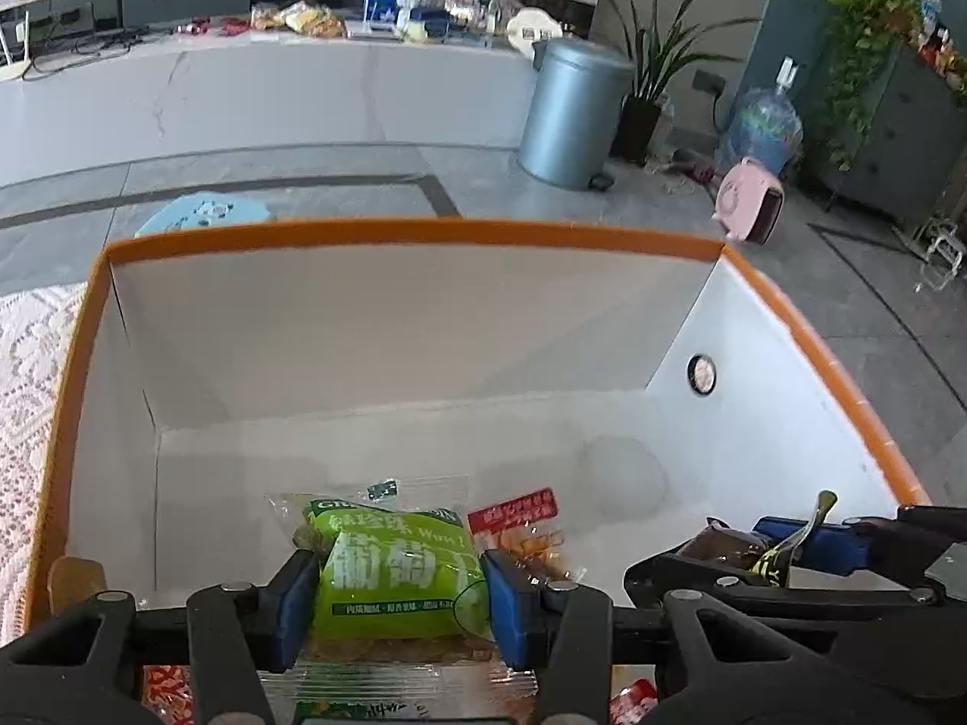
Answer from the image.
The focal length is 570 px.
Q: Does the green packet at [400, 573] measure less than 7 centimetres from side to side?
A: Yes.
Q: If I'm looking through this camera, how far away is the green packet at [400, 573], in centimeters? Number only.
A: 12.9
